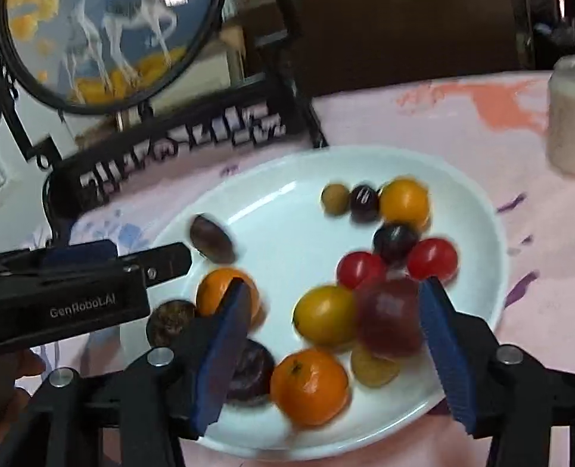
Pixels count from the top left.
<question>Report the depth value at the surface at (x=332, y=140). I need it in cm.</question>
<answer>approx. 41.2cm</answer>
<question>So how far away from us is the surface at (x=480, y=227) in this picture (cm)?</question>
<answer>approx. 20.0cm</answer>
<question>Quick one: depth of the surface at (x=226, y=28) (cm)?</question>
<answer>approx. 103.7cm</answer>
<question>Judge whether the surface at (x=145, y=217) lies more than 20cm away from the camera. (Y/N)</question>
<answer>Y</answer>
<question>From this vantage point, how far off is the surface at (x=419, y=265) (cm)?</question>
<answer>approx. 19.8cm</answer>
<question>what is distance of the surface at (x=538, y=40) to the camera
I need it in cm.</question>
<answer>approx. 67.7cm</answer>
